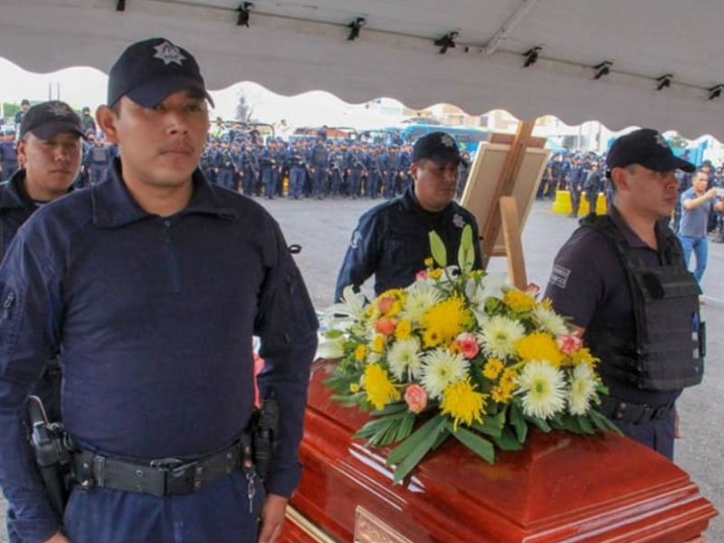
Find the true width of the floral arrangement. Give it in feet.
2.1
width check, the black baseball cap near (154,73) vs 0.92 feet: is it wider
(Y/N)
N
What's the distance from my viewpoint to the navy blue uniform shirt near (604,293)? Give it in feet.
9.3
